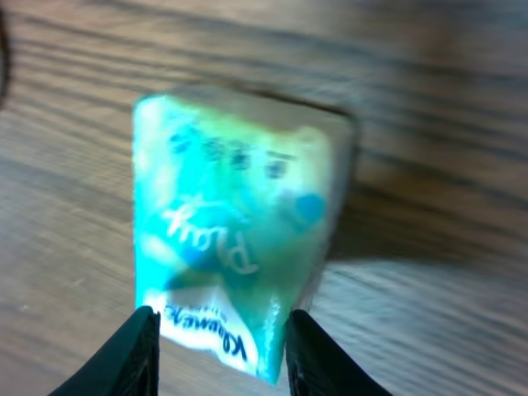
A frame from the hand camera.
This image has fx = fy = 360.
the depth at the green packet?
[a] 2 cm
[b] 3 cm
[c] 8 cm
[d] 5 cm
[c] 8 cm
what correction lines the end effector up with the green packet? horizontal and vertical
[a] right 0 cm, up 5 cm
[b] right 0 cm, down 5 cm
[a] right 0 cm, up 5 cm
